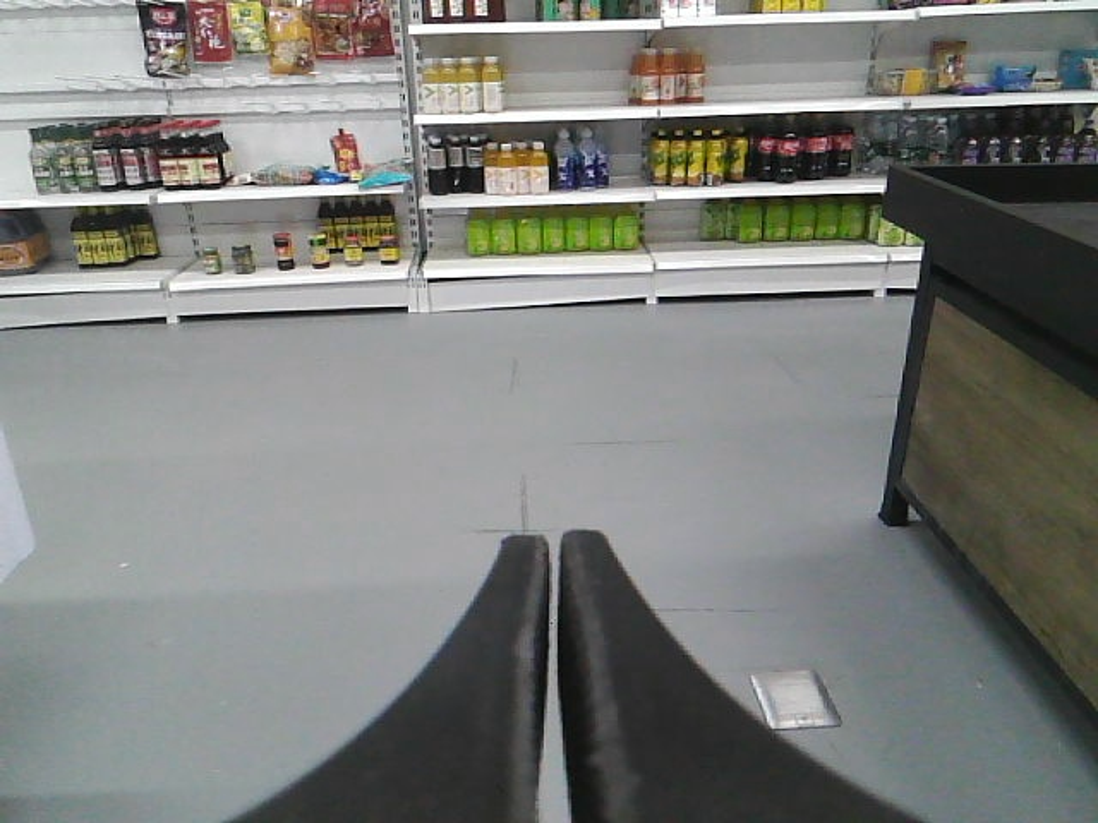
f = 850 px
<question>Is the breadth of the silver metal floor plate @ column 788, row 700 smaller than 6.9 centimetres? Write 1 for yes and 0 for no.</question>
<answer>0</answer>
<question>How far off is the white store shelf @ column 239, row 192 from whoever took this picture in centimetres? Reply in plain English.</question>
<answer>Seen from the camera, the white store shelf @ column 239, row 192 lies at a depth of 310.2 centimetres.</answer>
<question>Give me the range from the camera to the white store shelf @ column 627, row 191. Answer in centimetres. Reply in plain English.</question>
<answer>The range from the camera to the white store shelf @ column 627, row 191 is 318.4 centimetres.</answer>
